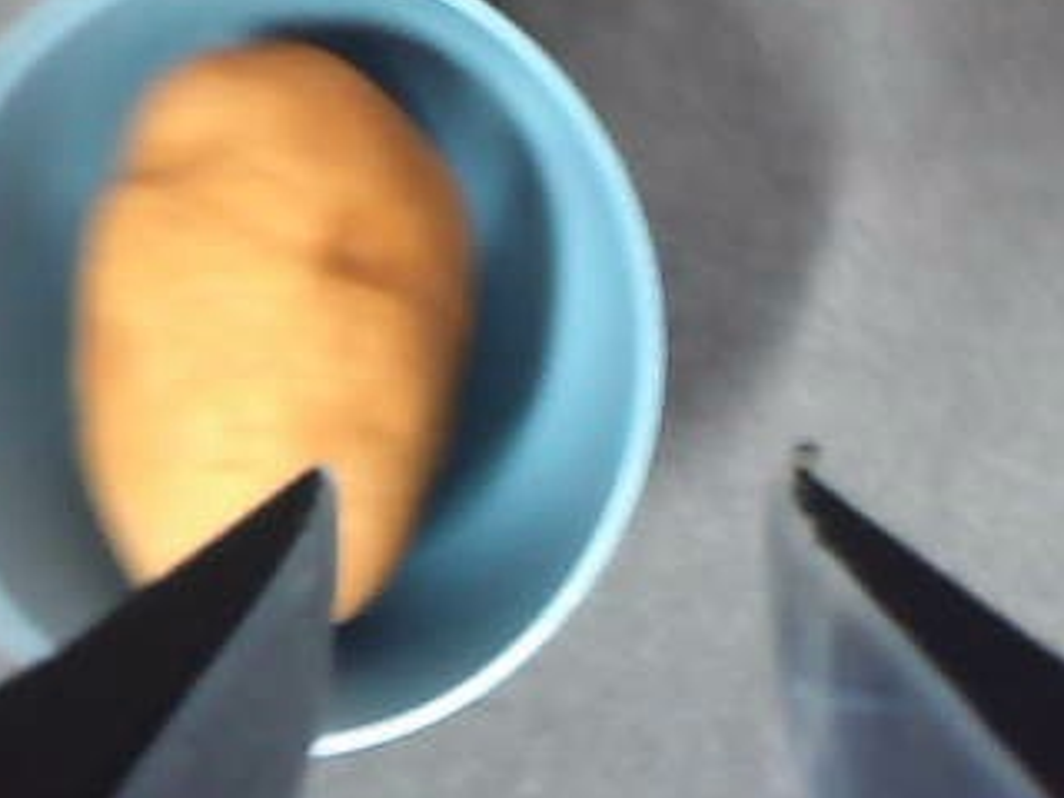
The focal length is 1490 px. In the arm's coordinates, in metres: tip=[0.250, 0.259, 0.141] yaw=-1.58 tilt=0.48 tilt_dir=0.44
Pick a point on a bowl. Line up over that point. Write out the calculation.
Bowl: pixel (536, 420)
Where the gripper would land: (728, 404)
Gap right in the image ≈ -0.031 m
Gap up in the image ≈ -0.002 m
Image right, in the arm's axes = (cos(yaw), sin(yaw)) = (cos(-1.58), sin(-1.58)) = (-0.009, -1.000)
Image up, in the arm's axes = (-sin(yaw), cos(yaw)) = (1.000, -0.009)
Move = gap right × image right + gap up × image up = -0.031 × (-0.009, -1.000) + (-0.002) × (1.000, -0.009) = (-0.002, 0.031) m
Target = tip + move = (0.250, 0.259) + (-0.002, 0.031) = (0.248, 0.290) m
Length of the move = √((-0.002)² + 0.031²) = 0.031 m
Lined up before the move (within 0.02 m)? 0.031 ≥ 0.02, so no
